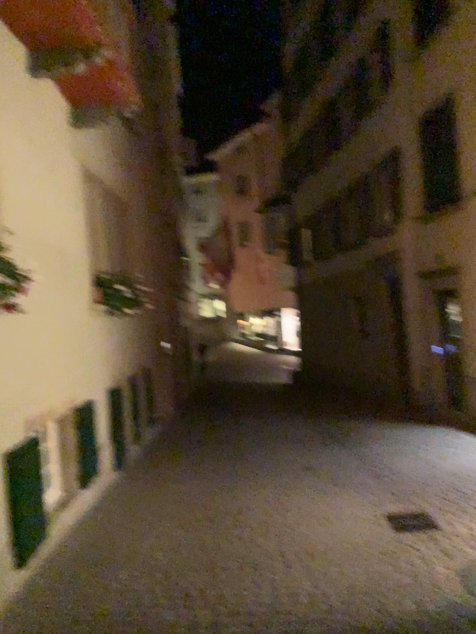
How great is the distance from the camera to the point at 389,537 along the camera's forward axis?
444cm

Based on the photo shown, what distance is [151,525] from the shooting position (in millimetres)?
4996

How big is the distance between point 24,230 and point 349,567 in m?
3.47

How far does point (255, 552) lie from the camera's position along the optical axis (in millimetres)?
4242

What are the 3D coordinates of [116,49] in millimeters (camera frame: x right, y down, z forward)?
(-1021, -2213, 4500)

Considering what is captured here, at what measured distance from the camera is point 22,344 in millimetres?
3814

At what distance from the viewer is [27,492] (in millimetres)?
3664

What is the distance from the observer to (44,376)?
431cm

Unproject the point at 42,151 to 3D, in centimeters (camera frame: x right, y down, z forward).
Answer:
(-160, -131, 435)

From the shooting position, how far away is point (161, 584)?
373 centimetres

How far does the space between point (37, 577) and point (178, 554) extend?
3.49 feet

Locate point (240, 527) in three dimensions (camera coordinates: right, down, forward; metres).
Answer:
(0.03, 1.98, 4.82)

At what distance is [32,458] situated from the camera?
3.74 m

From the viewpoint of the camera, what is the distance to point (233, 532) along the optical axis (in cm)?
471

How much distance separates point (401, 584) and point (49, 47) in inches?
189
